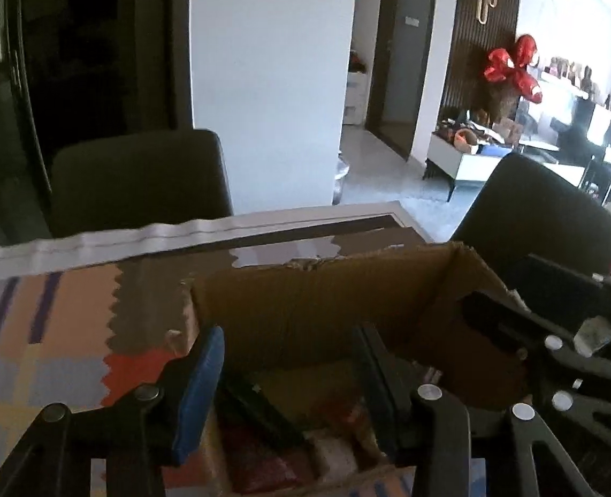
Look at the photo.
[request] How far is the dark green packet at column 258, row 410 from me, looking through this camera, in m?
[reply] Roughly 0.258 m from the viewpoint.
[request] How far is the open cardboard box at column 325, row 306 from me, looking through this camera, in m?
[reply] Roughly 0.262 m from the viewpoint.
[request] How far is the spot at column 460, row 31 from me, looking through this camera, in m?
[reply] Roughly 1.787 m from the viewpoint.
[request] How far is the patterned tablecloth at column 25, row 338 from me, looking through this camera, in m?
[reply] Roughly 0.298 m from the viewpoint.
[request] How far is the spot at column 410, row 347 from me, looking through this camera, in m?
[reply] Roughly 0.345 m from the viewpoint.
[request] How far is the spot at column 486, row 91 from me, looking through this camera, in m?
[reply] Roughly 2.121 m from the viewpoint.
